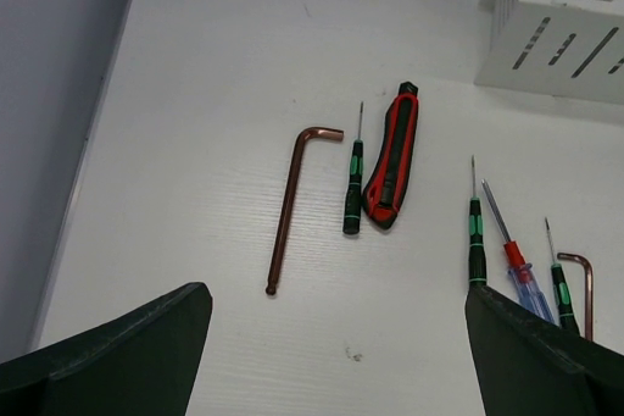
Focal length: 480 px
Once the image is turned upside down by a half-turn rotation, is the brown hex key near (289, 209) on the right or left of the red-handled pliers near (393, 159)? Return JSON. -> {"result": "right"}
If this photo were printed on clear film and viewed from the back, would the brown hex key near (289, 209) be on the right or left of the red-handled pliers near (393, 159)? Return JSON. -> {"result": "right"}
